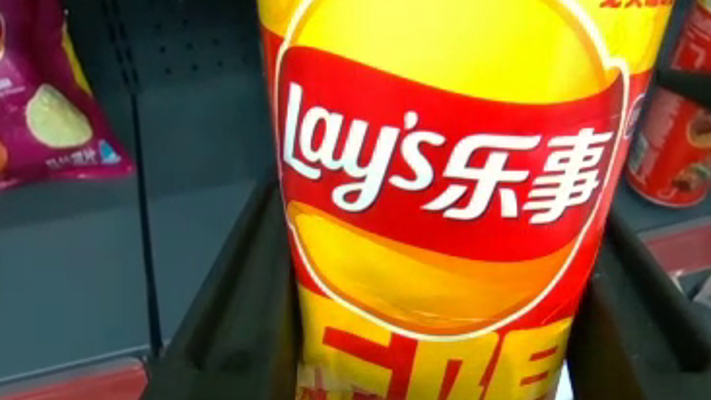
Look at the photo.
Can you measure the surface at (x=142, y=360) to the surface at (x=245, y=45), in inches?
Approx. 12.6 inches
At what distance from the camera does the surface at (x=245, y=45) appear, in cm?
Approx. 60.5 centimetres
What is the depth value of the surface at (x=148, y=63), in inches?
Approx. 23.2 inches
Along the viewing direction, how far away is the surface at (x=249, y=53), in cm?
Approx. 60.9 centimetres
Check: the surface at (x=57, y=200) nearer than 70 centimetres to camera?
Yes
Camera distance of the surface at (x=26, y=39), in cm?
Approx. 48.4 centimetres
